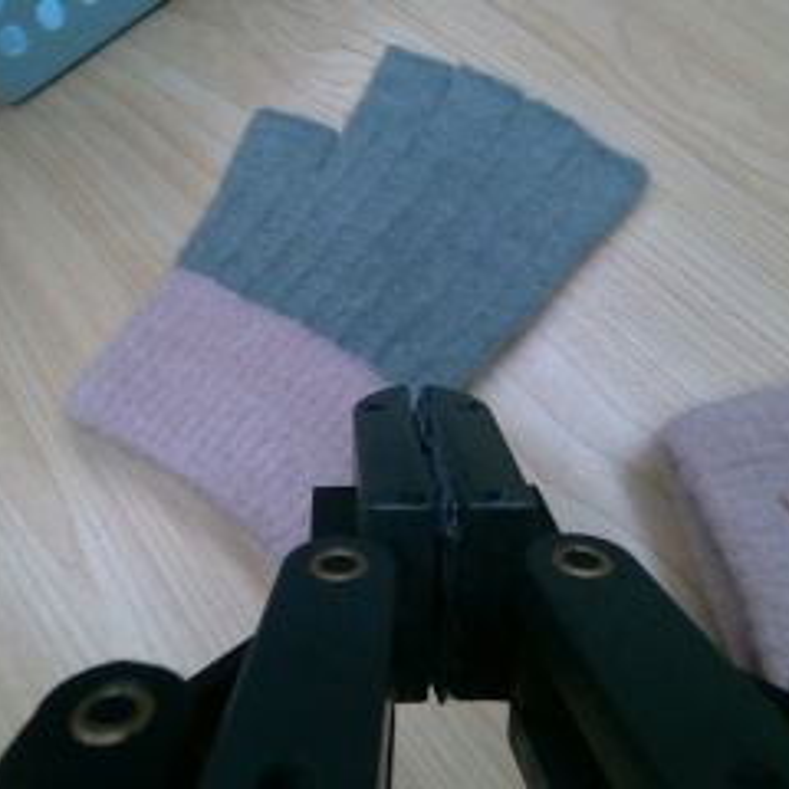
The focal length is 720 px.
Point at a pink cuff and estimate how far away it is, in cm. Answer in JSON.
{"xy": [218, 409], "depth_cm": 18.6}
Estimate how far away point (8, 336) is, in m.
0.21
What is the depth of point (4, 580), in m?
0.18
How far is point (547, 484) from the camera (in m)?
0.18
